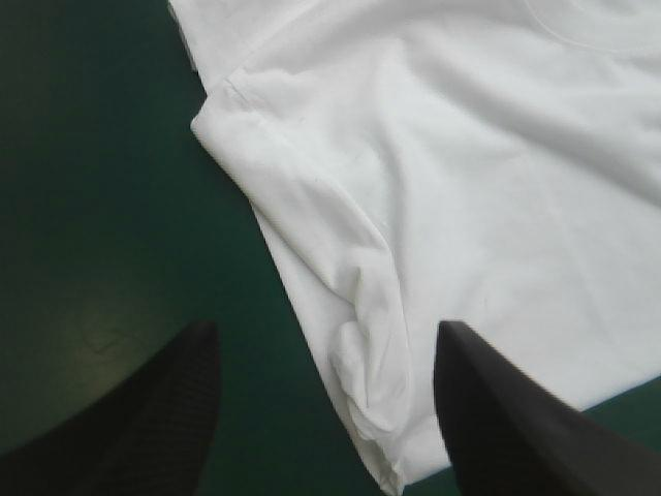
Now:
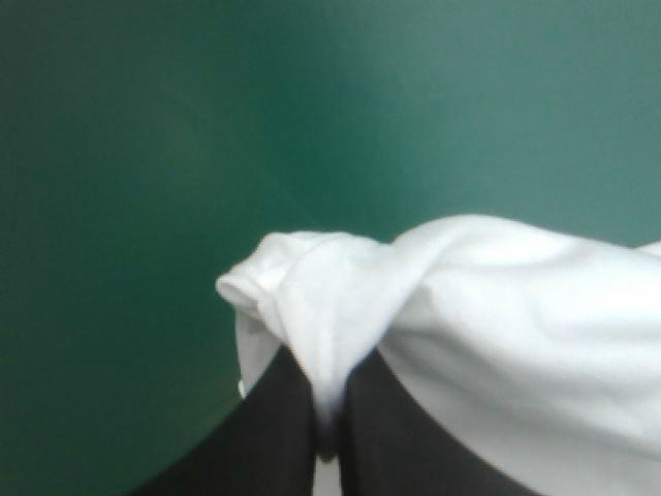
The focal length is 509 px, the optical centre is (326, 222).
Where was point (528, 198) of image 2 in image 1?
out of view
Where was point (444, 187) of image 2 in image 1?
out of view
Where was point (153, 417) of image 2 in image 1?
[91, 58]
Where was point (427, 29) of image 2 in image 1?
out of view
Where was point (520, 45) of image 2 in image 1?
out of view
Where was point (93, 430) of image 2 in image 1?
[38, 72]
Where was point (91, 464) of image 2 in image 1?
[38, 97]
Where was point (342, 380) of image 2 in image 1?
moved
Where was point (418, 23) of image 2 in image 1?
out of view
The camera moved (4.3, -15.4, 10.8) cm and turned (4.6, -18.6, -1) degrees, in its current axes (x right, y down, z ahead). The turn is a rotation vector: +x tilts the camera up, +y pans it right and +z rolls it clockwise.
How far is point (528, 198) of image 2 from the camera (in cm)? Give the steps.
Same point in image 1: out of view, so can't triangulate
Estimated depth ≈ 18.7 cm
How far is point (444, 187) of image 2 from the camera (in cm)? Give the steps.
Same point in image 1: out of view, so can't triangulate
Estimated depth ≈ 19.6 cm
